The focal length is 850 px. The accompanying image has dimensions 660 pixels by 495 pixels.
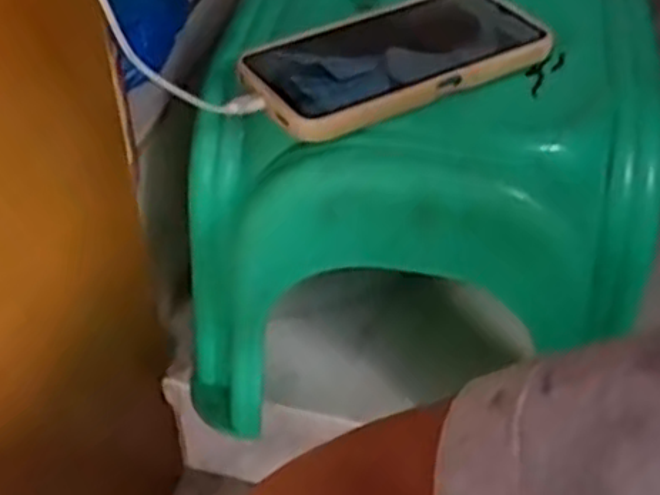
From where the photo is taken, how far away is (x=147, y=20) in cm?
53.4

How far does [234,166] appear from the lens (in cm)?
46.7

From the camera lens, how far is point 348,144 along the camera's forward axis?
41.5 cm

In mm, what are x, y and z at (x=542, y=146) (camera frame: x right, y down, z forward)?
(106, -50, 428)

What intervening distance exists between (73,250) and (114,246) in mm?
52

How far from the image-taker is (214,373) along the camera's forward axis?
1.852 ft

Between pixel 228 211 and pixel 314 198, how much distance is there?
7.0 cm

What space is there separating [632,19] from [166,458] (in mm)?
449

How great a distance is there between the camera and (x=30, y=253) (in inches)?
15.97

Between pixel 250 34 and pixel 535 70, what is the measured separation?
160 mm

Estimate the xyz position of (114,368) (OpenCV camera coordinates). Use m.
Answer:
(-0.144, 0.081, 0.562)

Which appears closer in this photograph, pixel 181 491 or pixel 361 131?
pixel 361 131

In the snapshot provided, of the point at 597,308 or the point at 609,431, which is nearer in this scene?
the point at 609,431

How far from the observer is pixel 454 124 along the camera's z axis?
432mm

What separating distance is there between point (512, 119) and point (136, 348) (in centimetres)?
29.7

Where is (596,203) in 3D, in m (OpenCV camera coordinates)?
(0.134, -0.022, 0.431)

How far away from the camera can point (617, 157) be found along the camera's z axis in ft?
1.44

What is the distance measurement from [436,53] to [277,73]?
85 millimetres

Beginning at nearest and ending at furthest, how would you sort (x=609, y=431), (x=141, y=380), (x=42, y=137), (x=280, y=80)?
(x=609, y=431)
(x=42, y=137)
(x=280, y=80)
(x=141, y=380)

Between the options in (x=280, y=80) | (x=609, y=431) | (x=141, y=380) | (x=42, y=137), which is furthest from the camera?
(x=141, y=380)

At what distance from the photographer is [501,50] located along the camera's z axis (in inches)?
17.71

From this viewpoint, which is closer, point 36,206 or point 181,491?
point 36,206

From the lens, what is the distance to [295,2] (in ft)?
1.68
